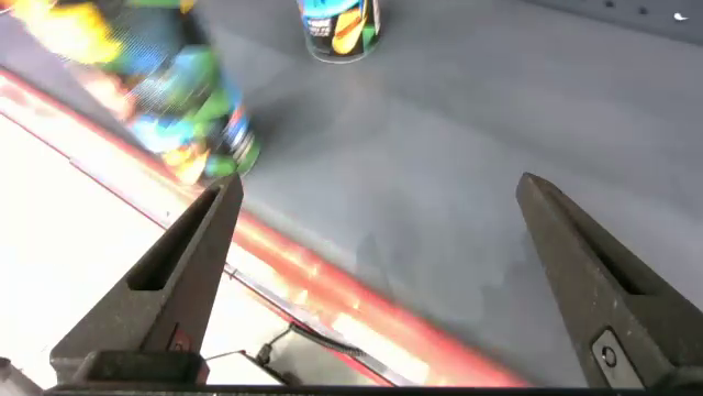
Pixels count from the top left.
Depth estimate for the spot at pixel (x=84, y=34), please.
14.5 cm.

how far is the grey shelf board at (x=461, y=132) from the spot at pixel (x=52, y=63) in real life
39.3 cm.

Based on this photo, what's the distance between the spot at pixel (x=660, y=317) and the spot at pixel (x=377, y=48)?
29.2 cm.

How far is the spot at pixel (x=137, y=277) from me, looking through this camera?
7.9 cm.

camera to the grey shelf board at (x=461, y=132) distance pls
26.7 cm.

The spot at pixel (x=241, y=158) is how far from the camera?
25.0 cm.

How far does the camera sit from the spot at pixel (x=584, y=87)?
27.7 cm.

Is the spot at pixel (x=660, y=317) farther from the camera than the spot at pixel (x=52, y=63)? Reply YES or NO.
NO.

